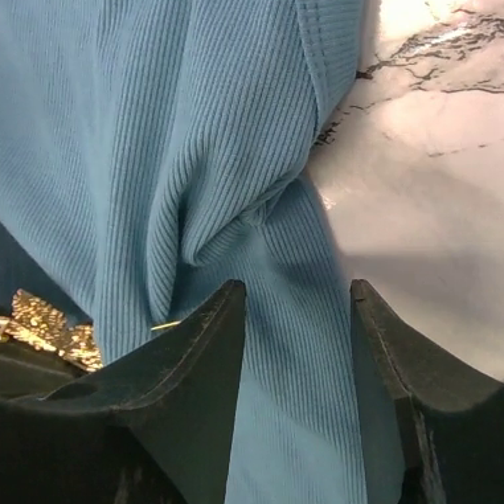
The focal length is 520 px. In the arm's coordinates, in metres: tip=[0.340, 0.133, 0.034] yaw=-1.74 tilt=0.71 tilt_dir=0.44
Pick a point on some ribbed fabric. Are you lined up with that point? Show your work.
Ribbed fabric: at (121, 74)
Going straight down, the gripper lands at: (317, 274)
Error right in the picture: about -0.053 m
Error up in the picture: about 0.060 m
Picture right, in the arm's axes = (cos(yaw), sin(yaw)) = (cos(-1.74), sin(-1.74)) = (-0.168, -0.986)
Picture up, in the arm's axes = (-sin(yaw), cos(yaw)) = (0.986, -0.168)
Move = error right * picture right + error up * picture up = -0.053 * (-0.168, -0.986) + 0.060 * (0.986, -0.168) = (0.068, 0.042) m
New position = tip + move = (0.340, 0.133) + (0.068, 0.042) = (0.408, 0.175) m
Distance to move = sqrt(0.068^2 + 0.042^2) = 0.080 m
Lined up (within 0.02 m)? 0.080 >= 0.02, so no
